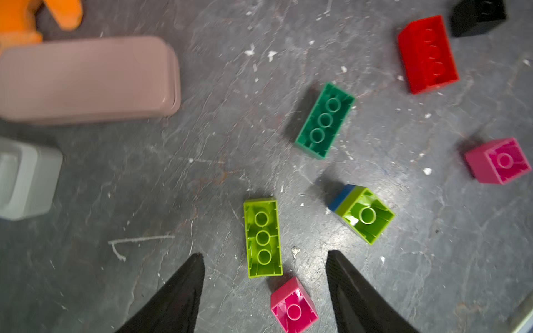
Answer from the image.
1. Q: lateral offset of the long lime brick at (263, 236) from the end effector's fingertips. I need it in millimeters. Leave out the unit. Count right as positive.
-3
2. to point at the pink brick at (294, 305) how must the gripper move in left right and up down
I need it in millimeters. Leave out the unit. Count right and up as positive.
27, -100
3. how far do I still have to push forward to be even with the pink brick at (294, 305)
I need it in millimeters. Leave out the unit.
33
4. How far must you still advance to be level with the long lime brick at (263, 236)? I need it in millimeters. Leave out the unit.
65
